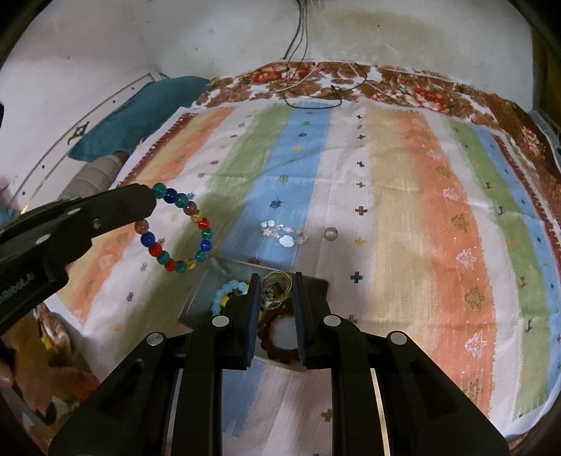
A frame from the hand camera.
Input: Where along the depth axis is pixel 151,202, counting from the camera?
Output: 4 in.
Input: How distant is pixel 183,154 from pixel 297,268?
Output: 18 in.
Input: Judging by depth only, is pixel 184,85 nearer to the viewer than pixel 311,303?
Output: Nope.
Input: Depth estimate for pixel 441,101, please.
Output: 20 in.
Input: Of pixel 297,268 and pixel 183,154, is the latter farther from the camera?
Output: Yep.
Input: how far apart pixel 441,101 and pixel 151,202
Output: 35 in.
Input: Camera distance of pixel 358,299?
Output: 9 in.
